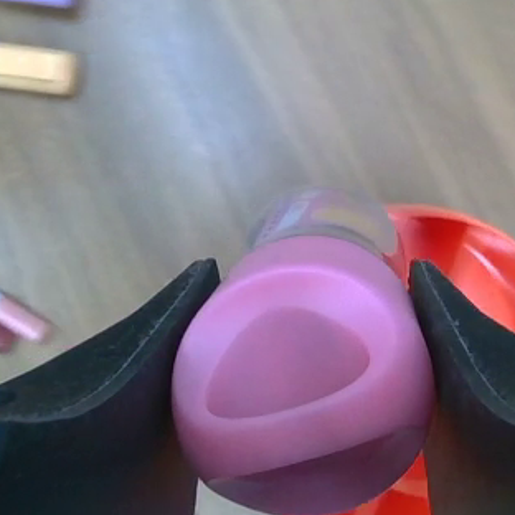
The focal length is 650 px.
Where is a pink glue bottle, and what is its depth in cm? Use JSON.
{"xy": [304, 380], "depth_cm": 10.0}
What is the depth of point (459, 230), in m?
0.284
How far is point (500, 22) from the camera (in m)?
0.387
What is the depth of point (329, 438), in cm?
9.8
